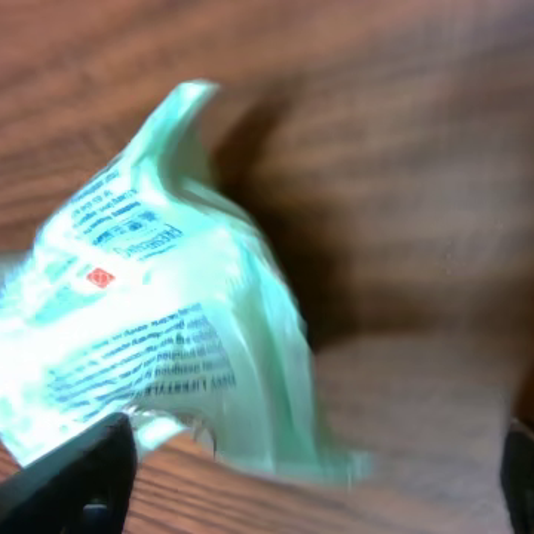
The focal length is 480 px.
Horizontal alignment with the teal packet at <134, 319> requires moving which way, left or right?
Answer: Left.
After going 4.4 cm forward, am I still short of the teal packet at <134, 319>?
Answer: No.
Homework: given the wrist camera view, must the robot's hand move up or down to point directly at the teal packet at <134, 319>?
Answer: Up.
